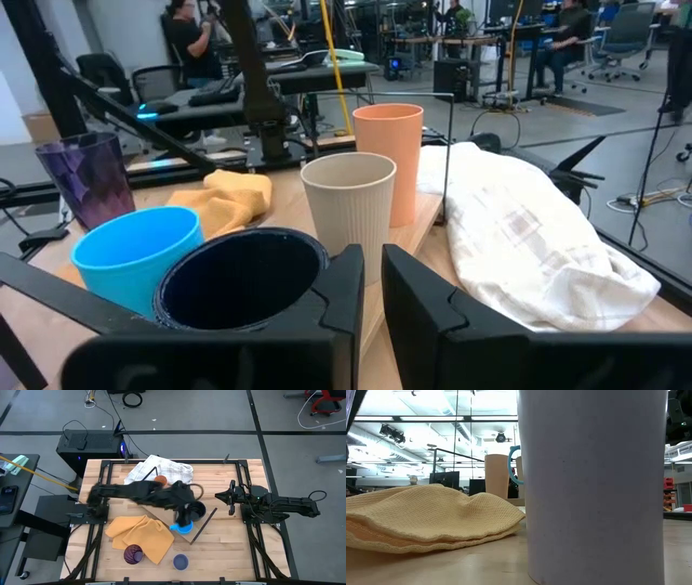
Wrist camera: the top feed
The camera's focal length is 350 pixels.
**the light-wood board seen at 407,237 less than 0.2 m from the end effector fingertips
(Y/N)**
N

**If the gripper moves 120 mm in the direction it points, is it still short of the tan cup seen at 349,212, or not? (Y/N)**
Y

